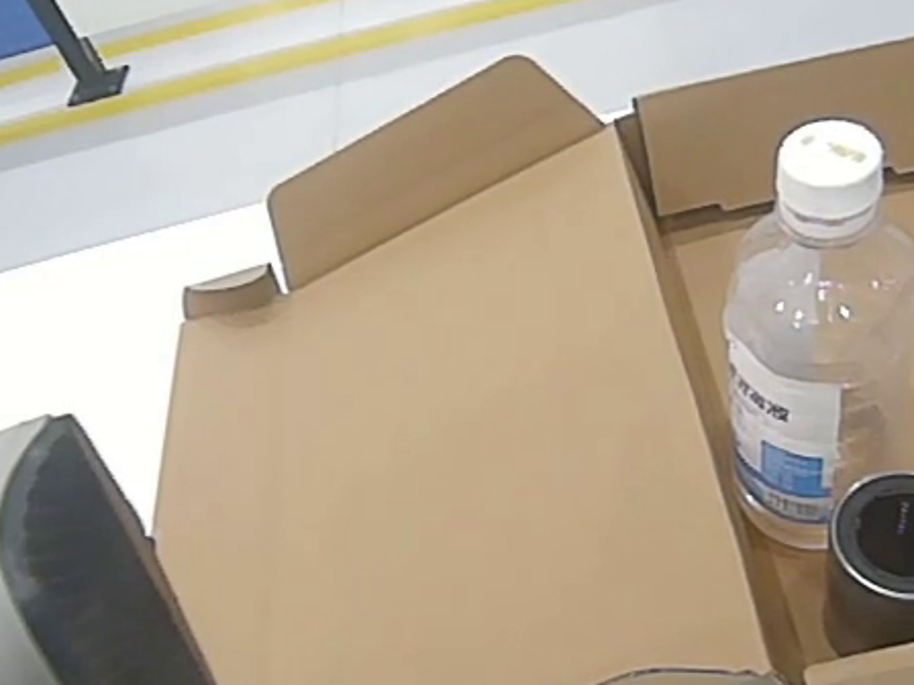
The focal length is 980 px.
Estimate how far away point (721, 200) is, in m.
0.524
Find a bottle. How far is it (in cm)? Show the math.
Position in the image: (827, 280)
Edge pixels: (725, 315), (907, 350)
Span in pixels = sqrt((907 - 725)^2 + (350 - 315)^2) = 185 px
Physical span: about 6.0 cm
Depth = focal length * physical span / span in pixels = 980 * 6.0 / 185 = 31.8 cm
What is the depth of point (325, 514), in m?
0.442
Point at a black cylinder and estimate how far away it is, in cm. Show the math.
Position in the image: (900, 580)
Edge pixels: (902, 473), (902, 641)
Span in pixels = 641 - 473 = 168 px
Physical span: about 5.7 cm
Depth = focal length * physical span / span in pixels = 980 * 5.7 / 168 = 33.2 cm
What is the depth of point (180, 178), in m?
2.118
